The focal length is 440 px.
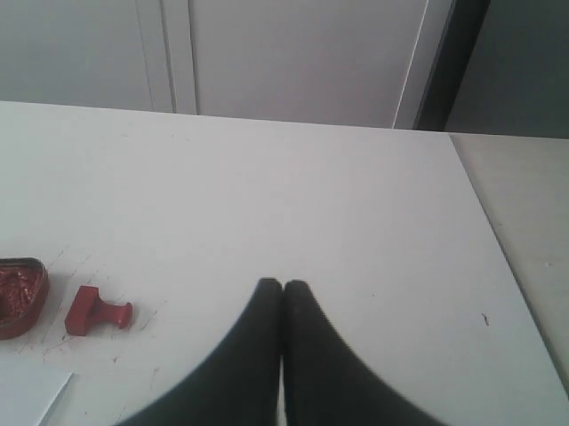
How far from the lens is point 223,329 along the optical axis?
0.430 metres

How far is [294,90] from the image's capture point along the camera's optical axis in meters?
0.814

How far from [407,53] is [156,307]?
0.588 m

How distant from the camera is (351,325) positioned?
435mm

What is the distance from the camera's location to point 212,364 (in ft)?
0.243

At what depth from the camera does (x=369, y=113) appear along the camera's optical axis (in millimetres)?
836

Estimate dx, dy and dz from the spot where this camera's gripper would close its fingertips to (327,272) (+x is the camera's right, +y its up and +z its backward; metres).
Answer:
(0.048, -0.053, -0.365)

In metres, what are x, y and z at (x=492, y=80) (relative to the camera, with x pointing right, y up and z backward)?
(0.374, 0.203, -0.791)

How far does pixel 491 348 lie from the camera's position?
421mm

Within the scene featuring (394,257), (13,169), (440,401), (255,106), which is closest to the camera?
(440,401)

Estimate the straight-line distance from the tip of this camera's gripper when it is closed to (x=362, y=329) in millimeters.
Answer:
337

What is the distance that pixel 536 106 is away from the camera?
0.817 m

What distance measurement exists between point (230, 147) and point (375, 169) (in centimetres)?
21.6

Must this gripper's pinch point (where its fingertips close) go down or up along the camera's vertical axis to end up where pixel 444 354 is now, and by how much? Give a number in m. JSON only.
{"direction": "down", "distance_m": 0.118}

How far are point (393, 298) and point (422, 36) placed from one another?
1.587 ft

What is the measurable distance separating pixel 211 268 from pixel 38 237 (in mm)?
209

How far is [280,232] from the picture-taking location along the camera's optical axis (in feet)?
1.732

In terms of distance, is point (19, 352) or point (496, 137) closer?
point (19, 352)

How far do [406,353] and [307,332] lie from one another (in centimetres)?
36.8

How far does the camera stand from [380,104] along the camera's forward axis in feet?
2.701

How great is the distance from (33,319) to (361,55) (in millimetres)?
624

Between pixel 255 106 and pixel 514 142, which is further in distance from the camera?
pixel 255 106

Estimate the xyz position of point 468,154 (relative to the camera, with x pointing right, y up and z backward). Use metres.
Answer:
(0.279, 0.058, -0.661)

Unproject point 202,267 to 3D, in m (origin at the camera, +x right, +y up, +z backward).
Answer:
(-0.089, -0.082, -0.486)

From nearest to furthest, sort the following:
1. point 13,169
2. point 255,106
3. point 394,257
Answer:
point 394,257, point 13,169, point 255,106

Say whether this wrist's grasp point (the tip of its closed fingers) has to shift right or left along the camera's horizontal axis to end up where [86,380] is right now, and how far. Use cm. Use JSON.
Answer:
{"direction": "left", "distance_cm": 17.7}
